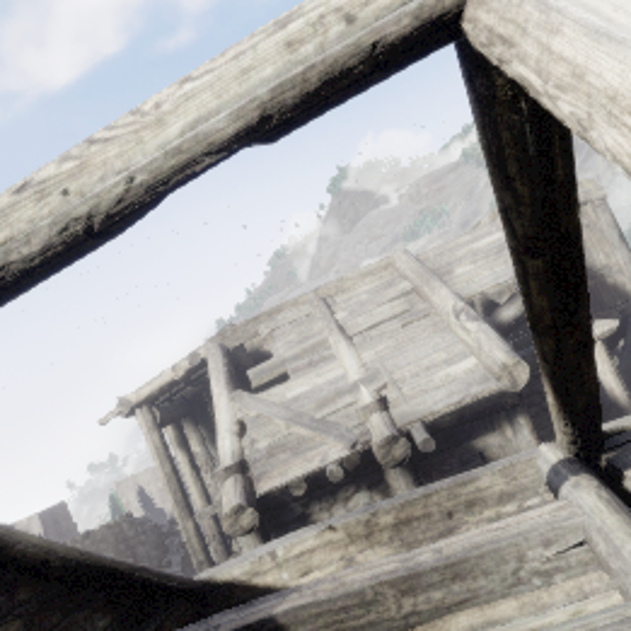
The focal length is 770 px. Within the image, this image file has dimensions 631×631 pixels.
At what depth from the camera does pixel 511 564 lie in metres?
5.43

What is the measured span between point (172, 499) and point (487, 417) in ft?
26.4

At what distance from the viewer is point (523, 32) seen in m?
2.67

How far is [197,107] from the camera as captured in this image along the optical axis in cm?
353

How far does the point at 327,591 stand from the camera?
5.79 m

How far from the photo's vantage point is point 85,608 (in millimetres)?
6607

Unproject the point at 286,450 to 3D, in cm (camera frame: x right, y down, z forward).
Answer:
(-46, 226, 1253)

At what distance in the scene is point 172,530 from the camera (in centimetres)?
3628

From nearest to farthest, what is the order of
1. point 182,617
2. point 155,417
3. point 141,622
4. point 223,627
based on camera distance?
point 223,627
point 141,622
point 182,617
point 155,417

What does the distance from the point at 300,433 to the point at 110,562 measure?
595cm

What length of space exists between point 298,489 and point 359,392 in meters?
2.06

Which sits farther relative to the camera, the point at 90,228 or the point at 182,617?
the point at 182,617

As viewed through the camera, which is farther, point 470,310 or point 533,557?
point 470,310

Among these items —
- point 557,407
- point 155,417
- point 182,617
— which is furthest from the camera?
point 155,417

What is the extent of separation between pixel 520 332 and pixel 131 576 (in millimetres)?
14331

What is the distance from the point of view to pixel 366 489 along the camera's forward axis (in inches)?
483

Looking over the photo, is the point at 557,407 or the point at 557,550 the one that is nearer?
the point at 557,550

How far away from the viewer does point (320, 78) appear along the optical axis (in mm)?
3432

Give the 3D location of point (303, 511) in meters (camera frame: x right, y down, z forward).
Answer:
(-0.18, 3.20, 12.27)

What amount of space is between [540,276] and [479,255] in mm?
11662

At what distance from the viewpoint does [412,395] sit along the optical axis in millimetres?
12562

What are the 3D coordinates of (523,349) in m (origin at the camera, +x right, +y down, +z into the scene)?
(4.66, 0.82, 17.09)

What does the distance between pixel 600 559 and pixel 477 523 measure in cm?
313
